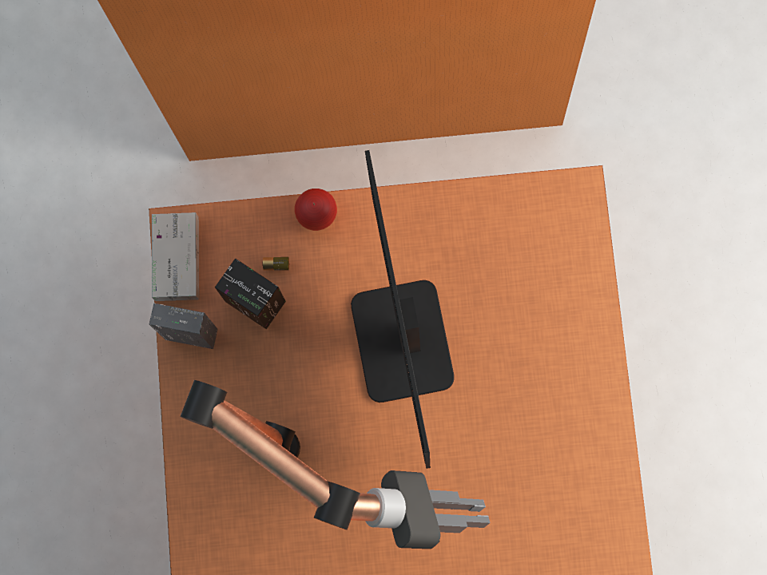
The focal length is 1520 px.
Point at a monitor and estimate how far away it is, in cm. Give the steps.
Location: (386, 338)
Endpoints: (353, 318), (438, 301)
Apparent size = sqrt((438 - 353)**2 + (318 - 301)**2) = 87 px
Real size ~ 16.9 cm
Distance from the camera = focal length * real size / apparent size = 1520 * 16.9 / 87 = 295.3 cm
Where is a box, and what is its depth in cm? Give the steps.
Location: (175, 256)
Endpoints: (175, 213), (175, 299)
Apparent size = 299 - 213 = 86 px
Real size ~ 17.1 cm
Distance from the camera = focal length * real size / apparent size = 1520 * 17.1 / 86 = 302.2 cm
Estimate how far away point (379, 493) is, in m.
2.512
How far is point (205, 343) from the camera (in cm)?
289.0
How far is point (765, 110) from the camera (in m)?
3.731
